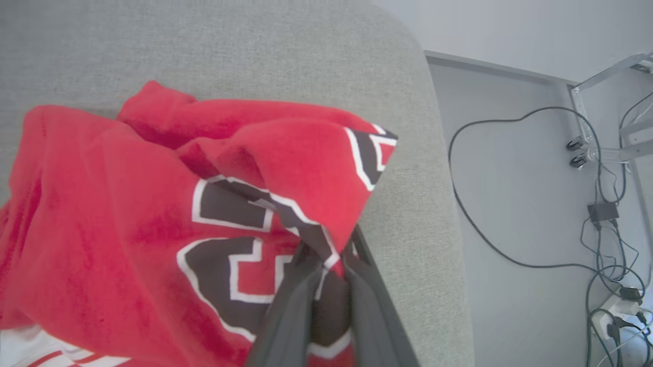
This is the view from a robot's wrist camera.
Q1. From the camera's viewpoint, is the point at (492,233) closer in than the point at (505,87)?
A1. Yes.

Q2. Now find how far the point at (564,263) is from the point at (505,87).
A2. About 524 mm.

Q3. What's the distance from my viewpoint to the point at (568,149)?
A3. About 744 mm.

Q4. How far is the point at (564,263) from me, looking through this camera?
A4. About 640 mm.

